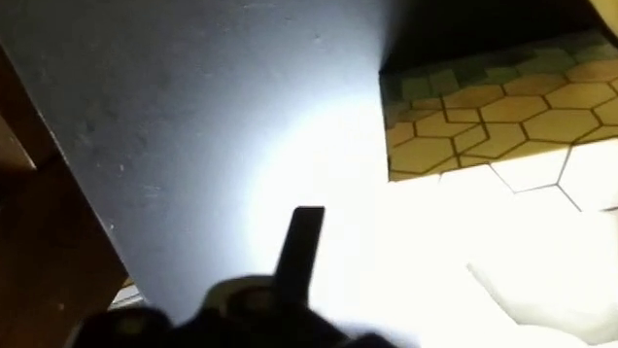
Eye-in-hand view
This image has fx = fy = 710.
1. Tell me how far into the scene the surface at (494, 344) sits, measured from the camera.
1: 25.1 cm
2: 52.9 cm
1
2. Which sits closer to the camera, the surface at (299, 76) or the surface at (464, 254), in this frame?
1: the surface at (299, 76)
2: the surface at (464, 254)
2
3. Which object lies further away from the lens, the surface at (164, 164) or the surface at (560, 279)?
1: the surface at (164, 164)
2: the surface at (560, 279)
1
